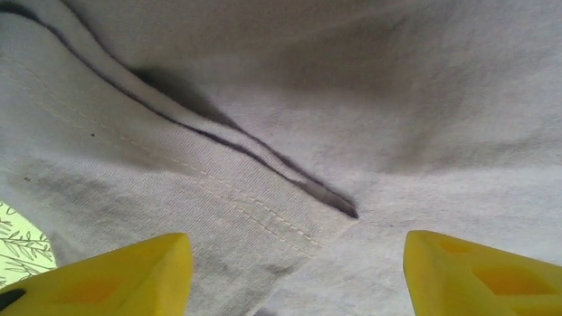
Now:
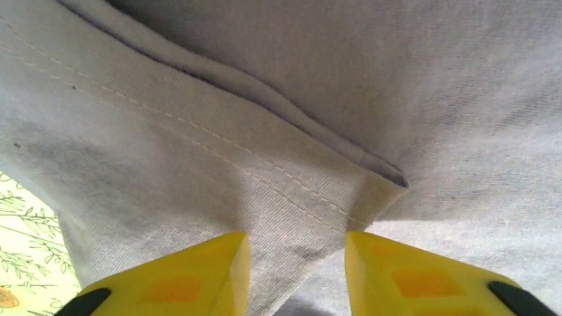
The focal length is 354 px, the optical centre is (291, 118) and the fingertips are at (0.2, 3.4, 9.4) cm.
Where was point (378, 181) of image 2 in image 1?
[335, 213]
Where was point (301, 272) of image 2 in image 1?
[271, 286]
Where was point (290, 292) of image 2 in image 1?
[261, 303]
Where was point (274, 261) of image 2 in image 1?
[249, 277]
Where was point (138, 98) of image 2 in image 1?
[150, 146]
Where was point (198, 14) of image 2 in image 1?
[213, 90]
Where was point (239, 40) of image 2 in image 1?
[242, 110]
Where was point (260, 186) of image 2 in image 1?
[242, 216]
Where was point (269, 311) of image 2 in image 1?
out of view
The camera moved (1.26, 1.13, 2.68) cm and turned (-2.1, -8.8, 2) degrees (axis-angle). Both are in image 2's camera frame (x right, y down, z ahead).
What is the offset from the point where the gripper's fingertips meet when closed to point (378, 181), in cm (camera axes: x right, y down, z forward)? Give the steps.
Match in image 1: (335, 213)
Lens distortion: small
Corrected for the turn = (335, 213) rotated by (2.1, 8.8, -2) degrees = (394, 199)
Disparity in y = 199 − 181 = 18 px
Pixels from centre = 199 − 118 = 81 px
Depth = (focal length × move down − pixels from centre × move ahead) / disparity = (354 × 1.13 − 81 × 2.68) / 18 = (400.02 − 217.08) / 18 = 182.94 / 18 = 10.2 cm
Right of the camera = (x − centre x) × depth / focal length = (378 − 291) × 10.2 / 354 = 2.5 cm
Down from the camera = (y − centre y) × depth / focal length = (181 − 118) × 10.2 / 354 = 1.8 cm
From the fingertips = (right, down, depth) − fingertips = (2.5, 1.8, 10.2) − (0.2, 3.4, 9.4) = (2.3, -1.6, 0.8) cm
Would the fingertips close on that exact spot? maybe
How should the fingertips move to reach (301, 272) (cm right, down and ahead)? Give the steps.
Match in image 1: (271, 286)
Lens distortion: small
Corrected for the turn = (271, 286) rotated by (2.1, 8.8, -2) degrees = (331, 271)
Disparity in x = 331 − 301 = 30 px
Pixels from centre = 331 − 291 = 40 px
Depth = (focal length × move right − pixels from centre × move ahead) / disparity = (354 × 1.26 − 40 × 2.68) / 30 = (446.04 − 107.2) / 30 = 338.84 / 30 = 11.3 cm
Right of the camera = (x − centre x) × depth / focal length = (301 − 291) × 11.3 / 354 = 0.3 cm
Down from the camera = (y − centre y) × depth / focal length = (272 − 118) × 11.3 / 354 = 4.9 cm
From the fingertips = (right, down, depth) − fingertips = (0.3, 4.9, 11.3) − (0.2, 3.4, 9.4) = (0.1, 1.5, 1.9) cm
Would the fingertips close on that exact spot? no
